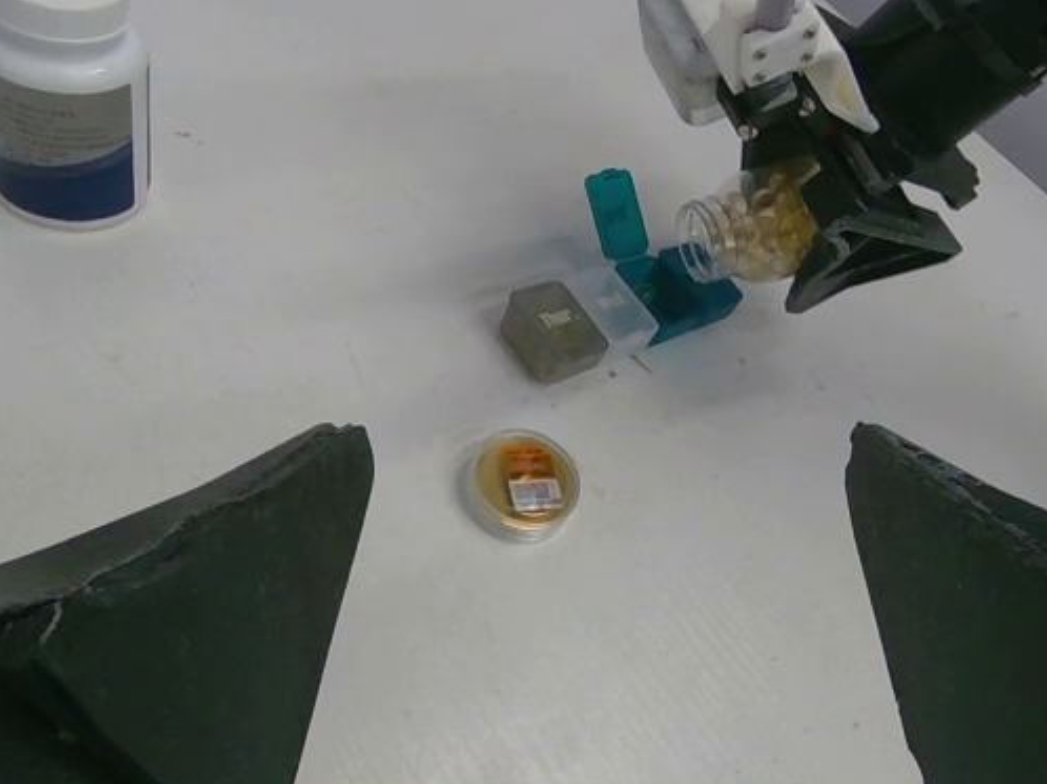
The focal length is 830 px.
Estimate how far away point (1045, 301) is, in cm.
54.8
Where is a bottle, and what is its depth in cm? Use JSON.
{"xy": [57, 51], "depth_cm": 25.0}
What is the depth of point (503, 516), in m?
0.277
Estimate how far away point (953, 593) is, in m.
0.102
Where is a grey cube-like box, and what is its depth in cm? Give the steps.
Location: (547, 326)
Opposite edges: (520, 290), (579, 372)
Apparent span = √((579 − 520)² + (372 − 290)²) = 101 px
True span ≈ 4.1 cm
Distance from the camera = focal length × true span / apparent span = 830 × 4.1 / 101 = 33.7 cm
